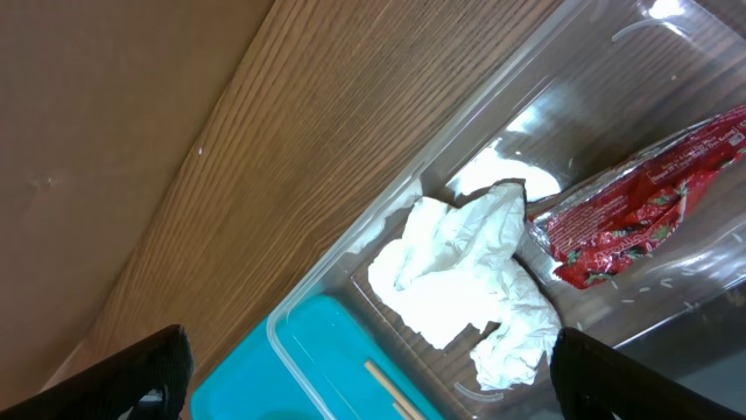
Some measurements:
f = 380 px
Would cropping away the left half of this picture keep the red wrapper in view?
Answer:
yes
If the image centre were the origin and the x-axis pointed right, would the red wrapper's x value be positive or negative?
Answer:
positive
